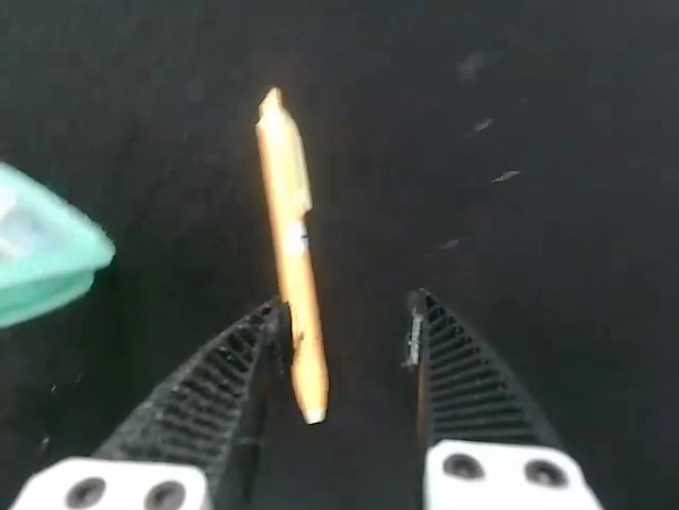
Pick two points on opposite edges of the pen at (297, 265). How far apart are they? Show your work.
Real size ≈ 15.0 cm
Edge pixels: (272, 88), (320, 421)
Size in the image = √((320 - 272)² + (421 - 88)²) = 336 px
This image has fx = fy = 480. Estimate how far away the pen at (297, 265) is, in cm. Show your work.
Distance from the camera = focal length · real size / size in the image = 480 · 15.0 / 336 = 21.4 cm
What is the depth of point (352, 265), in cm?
21.2
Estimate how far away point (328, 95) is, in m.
0.231
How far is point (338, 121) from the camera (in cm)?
22.8
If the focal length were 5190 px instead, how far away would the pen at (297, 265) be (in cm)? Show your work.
Distance from the camera = focal length · real size / size in the image = 5190 · 15.0 / 336 = 231.7 cm
